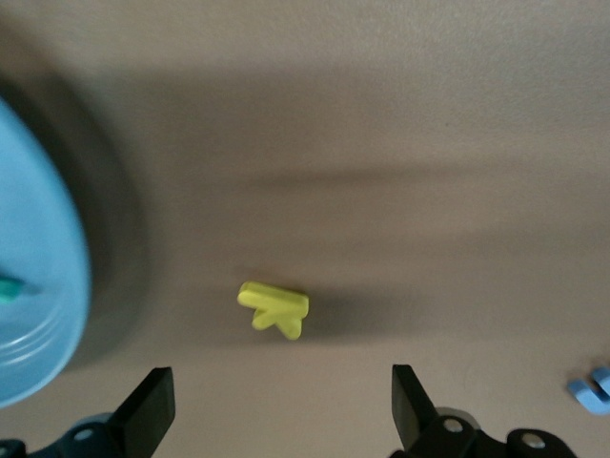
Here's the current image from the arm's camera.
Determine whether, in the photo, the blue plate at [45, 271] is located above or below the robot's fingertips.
Above.
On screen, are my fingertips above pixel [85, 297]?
No.
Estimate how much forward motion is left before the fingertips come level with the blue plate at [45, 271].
0.5 cm.
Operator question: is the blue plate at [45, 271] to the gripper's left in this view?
Yes.
